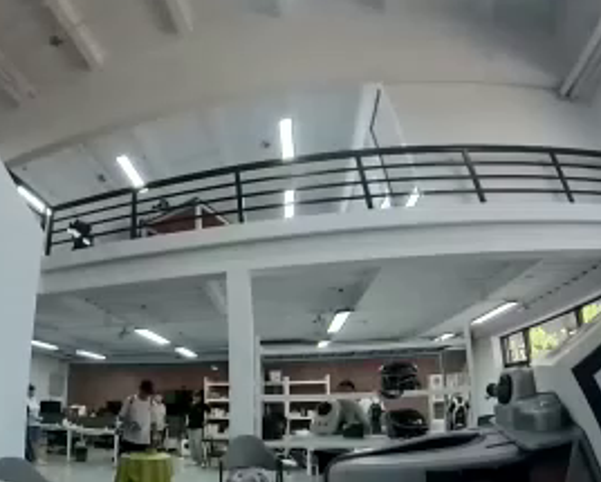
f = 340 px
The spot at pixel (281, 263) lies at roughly 328.8 cm from the camera.
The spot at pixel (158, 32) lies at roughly 431.3 cm from the camera.
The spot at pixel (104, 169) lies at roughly 520.0 cm from the camera.
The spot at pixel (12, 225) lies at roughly 124.3 cm from the camera.
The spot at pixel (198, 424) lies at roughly 526.9 cm from the camera.
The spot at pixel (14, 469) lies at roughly 86.9 cm from the camera.
